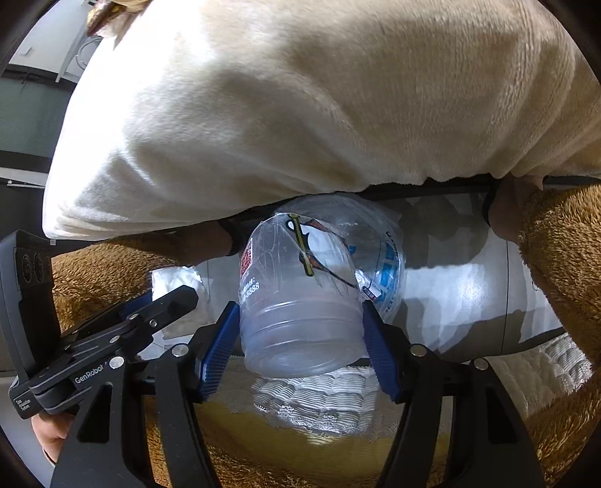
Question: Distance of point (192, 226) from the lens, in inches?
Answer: about 16.8 in

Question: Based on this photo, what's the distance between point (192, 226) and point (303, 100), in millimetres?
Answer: about 418 mm

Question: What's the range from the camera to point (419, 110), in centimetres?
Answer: about 6.7 cm

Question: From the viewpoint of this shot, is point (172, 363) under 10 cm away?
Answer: yes

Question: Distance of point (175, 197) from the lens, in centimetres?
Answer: about 14.6 cm

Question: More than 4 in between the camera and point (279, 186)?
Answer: yes

